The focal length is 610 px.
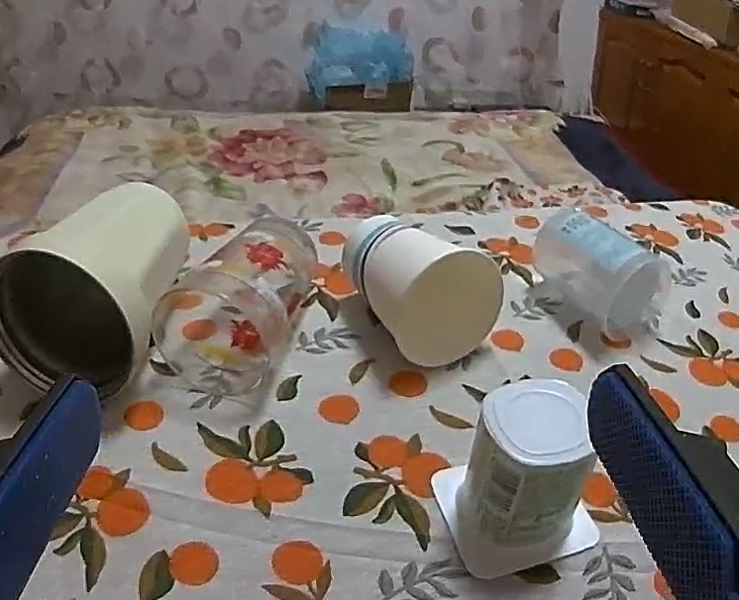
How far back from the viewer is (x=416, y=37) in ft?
6.895

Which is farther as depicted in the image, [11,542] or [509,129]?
[509,129]

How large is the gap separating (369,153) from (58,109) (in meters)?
1.437

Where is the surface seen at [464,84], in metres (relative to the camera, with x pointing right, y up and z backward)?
(0.369, 0.815, -2.208)

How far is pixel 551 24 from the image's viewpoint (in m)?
2.097

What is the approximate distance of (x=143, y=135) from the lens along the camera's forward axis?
51.56 inches

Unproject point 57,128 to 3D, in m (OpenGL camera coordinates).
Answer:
(-0.731, 0.382, -1.251)

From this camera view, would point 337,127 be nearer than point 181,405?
No

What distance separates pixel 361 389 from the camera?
0.327m

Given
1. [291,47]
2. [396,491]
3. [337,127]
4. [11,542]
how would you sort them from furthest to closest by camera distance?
1. [291,47]
2. [337,127]
3. [396,491]
4. [11,542]

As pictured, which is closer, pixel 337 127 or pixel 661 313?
pixel 661 313

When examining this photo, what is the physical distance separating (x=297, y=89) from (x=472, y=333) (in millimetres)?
2005

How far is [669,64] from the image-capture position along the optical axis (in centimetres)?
178.4

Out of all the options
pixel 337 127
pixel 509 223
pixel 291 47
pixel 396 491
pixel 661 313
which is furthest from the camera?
pixel 291 47

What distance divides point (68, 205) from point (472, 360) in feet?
2.877

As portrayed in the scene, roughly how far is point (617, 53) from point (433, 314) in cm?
222.8

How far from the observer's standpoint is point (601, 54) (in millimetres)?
2204

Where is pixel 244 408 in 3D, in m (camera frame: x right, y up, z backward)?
(-0.064, -0.058, -0.310)

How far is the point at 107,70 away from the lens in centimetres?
198.1

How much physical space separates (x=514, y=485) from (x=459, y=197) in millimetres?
965

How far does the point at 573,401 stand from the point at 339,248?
0.822 feet

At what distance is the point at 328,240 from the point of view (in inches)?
18.01

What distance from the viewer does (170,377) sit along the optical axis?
0.325 meters
